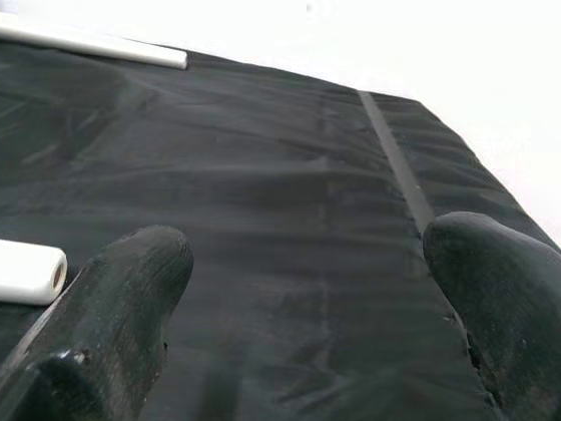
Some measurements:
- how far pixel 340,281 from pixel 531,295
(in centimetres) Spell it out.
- fourteen centimetres
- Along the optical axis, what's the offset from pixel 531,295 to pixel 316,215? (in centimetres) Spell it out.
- twenty centimetres
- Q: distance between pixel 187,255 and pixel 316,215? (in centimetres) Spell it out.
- eighteen centimetres
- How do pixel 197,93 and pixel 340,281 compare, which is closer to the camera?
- pixel 340,281
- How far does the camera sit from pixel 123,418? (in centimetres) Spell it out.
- seven centimetres
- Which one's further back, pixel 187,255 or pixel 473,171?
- pixel 473,171
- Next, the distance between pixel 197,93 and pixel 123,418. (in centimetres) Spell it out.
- forty-three centimetres
